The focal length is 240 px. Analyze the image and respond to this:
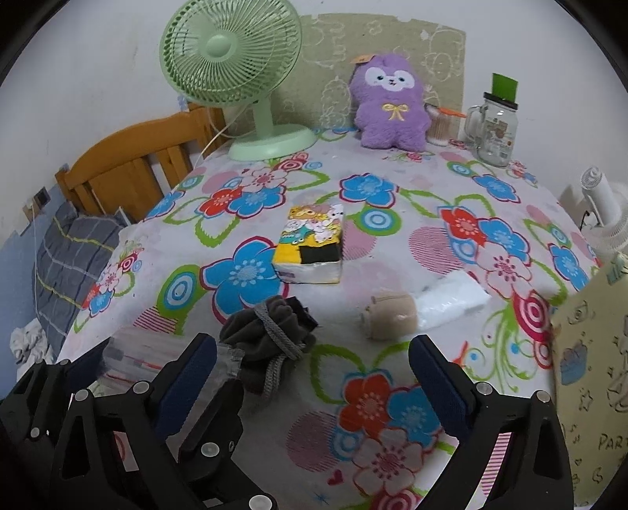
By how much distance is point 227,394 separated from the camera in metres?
0.10

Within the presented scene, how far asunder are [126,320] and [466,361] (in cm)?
28.5

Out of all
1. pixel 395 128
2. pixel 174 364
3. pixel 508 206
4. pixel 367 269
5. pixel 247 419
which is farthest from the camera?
pixel 395 128

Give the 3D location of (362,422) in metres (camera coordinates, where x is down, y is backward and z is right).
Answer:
(0.088, -0.117, 0.029)

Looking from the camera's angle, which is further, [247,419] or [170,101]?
[170,101]

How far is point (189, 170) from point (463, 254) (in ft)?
2.22

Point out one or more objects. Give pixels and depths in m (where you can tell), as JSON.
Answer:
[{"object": "green fan", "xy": [232, 71], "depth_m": 0.232}, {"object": "glass jar", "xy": [497, 130]}, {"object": "purple plush", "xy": [391, 102], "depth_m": 0.318}, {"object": "yellow carton", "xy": [593, 373]}, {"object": "beige rolled sock", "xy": [391, 316], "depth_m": 0.145}, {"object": "tissue pack", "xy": [310, 247], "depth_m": 0.181}]

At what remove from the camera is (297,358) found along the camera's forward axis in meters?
0.15

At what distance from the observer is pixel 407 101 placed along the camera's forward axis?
12.37 inches

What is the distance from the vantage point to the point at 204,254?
0.23m

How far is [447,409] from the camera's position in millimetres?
67

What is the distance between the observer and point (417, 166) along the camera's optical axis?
1.056ft

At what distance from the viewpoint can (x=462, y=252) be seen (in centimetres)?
19.6

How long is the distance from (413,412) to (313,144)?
434 millimetres

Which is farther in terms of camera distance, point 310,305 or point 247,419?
point 310,305

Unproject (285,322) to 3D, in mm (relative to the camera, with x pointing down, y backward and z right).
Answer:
(29, -129, -14)

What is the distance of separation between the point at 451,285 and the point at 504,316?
0.06 metres

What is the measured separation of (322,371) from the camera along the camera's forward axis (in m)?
0.14
